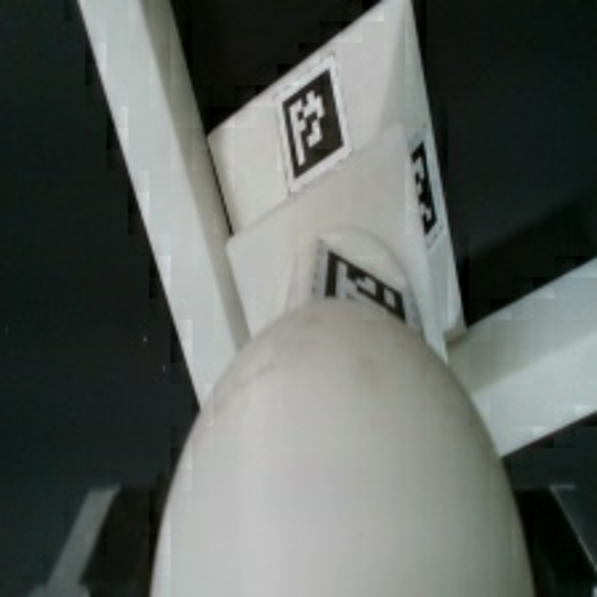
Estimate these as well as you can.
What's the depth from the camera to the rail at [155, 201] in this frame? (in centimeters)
15.8
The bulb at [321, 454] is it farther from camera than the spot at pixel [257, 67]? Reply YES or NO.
NO
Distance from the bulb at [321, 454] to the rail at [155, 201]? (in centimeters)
11.7
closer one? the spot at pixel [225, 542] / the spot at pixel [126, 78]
spot at pixel [225, 542]
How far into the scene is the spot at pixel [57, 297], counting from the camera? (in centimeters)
19.9
